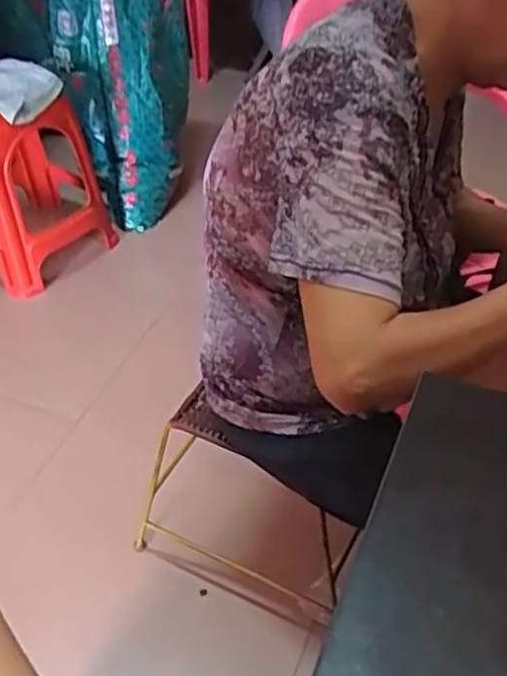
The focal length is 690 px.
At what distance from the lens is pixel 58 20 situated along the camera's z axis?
1.572 meters

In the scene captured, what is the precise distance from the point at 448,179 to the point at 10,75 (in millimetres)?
1062

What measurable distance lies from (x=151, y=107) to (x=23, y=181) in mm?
434

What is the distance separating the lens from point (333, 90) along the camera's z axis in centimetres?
62.0

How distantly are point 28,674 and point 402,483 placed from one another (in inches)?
9.03

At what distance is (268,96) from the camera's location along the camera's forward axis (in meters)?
0.669

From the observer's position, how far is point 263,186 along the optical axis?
68.6cm

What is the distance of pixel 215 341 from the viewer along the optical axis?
32.88 inches

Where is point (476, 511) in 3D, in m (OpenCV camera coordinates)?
(0.130, 0.101, 0.400)

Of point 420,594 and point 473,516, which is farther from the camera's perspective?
point 473,516

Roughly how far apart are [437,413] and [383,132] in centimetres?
26.7

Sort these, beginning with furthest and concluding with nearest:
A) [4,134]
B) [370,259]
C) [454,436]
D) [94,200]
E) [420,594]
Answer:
[94,200]
[4,134]
[370,259]
[454,436]
[420,594]

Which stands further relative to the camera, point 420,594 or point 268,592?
point 268,592

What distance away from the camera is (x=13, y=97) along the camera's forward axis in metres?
1.473

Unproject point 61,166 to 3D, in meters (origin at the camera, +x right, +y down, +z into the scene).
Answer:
(-0.503, -0.446, 1.853)

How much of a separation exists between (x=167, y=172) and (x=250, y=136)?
1.143m

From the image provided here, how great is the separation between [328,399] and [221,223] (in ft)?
0.791

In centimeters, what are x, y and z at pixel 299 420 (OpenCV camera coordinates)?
(5.4, 9.8, 81.3)

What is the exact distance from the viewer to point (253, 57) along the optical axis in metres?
2.223

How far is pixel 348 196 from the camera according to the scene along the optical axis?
0.596 m

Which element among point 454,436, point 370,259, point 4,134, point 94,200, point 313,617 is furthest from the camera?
point 94,200

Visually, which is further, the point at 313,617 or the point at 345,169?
the point at 313,617

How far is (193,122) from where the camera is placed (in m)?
2.317
